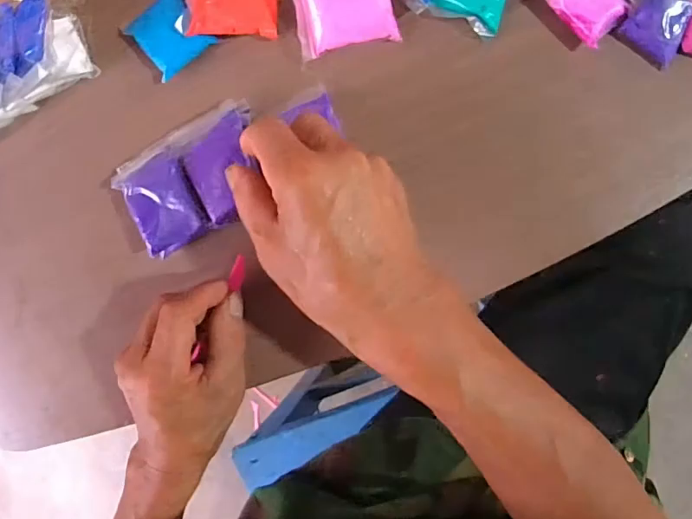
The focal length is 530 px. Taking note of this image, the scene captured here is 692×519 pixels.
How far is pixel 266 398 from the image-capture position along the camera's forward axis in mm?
1042

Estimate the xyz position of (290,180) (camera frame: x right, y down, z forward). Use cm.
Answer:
(-2.7, -3.9, 25.9)

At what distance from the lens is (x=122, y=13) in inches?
14.53

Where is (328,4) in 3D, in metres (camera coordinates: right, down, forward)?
(-0.008, -0.170, 0.329)

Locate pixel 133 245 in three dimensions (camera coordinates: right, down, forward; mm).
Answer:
(-156, -9, 371)

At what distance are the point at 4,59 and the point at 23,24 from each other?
0.03 m

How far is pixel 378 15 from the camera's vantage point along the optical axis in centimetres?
33.1

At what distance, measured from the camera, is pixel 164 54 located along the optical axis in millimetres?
348

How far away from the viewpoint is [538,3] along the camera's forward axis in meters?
0.33

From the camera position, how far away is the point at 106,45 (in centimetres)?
36.9

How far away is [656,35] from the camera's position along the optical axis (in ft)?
1.03

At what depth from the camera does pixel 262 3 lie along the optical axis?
34.6 centimetres

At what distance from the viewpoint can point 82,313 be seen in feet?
1.24

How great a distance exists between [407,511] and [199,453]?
15.8 centimetres
